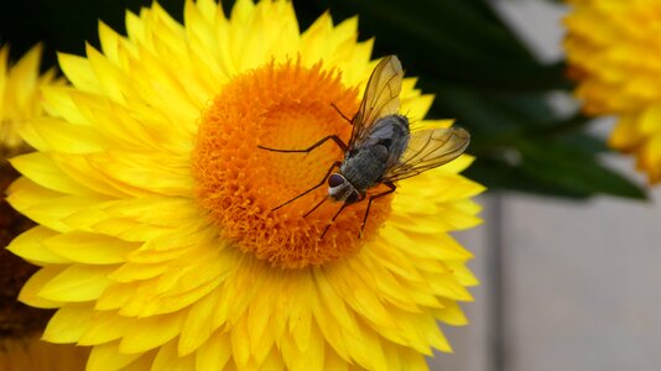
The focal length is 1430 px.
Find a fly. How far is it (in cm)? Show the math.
Pixel: (380, 145)
Edge pixels: (274, 209), (459, 127)
Apparent size = √((459 - 274)² + (209 - 127)²) = 202 px
Real size ≈ 1.7 cm
Distance from the camera = focal length × real size / apparent size = 1430 × 1.7 / 202 = 12.0 cm
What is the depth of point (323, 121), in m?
0.125
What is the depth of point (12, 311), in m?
0.124
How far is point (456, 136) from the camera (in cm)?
11.9
